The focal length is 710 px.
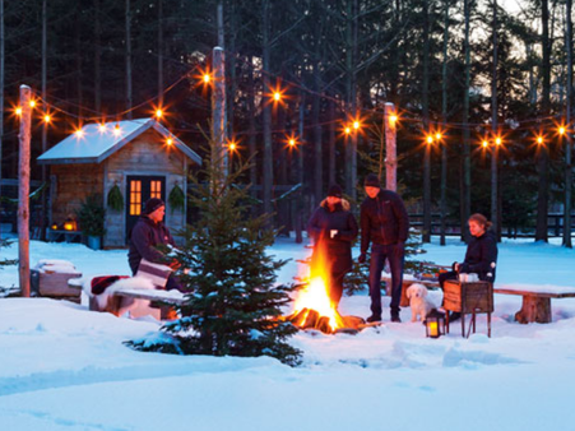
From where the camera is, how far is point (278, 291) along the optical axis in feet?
22.8

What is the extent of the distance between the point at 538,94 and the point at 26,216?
36.3 metres

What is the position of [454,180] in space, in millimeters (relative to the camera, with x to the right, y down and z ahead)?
(8130, -1707, 34849)

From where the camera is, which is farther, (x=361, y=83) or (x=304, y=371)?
(x=361, y=83)

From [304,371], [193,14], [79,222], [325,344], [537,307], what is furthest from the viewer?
[193,14]

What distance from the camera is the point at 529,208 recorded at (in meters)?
34.5

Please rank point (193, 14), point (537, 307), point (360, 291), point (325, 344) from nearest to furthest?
1. point (325, 344)
2. point (537, 307)
3. point (360, 291)
4. point (193, 14)

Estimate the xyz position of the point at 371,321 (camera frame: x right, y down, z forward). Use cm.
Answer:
(118, 149, 997)

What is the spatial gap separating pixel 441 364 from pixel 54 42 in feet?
109

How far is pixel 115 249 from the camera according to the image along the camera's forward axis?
982 inches

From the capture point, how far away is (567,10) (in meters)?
28.8

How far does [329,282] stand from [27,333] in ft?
14.1

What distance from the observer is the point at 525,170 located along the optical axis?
107 ft

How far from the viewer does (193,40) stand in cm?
3393

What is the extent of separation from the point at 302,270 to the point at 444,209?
16978 millimetres

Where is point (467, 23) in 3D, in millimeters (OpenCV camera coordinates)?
(7621, -8139, 30365)

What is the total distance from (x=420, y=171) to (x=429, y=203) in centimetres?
423

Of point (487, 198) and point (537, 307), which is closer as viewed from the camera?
point (537, 307)

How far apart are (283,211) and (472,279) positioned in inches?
1166

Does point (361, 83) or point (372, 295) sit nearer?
point (372, 295)

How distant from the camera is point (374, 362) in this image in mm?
7032

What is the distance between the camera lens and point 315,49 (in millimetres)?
36425

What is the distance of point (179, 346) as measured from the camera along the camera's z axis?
6.74m
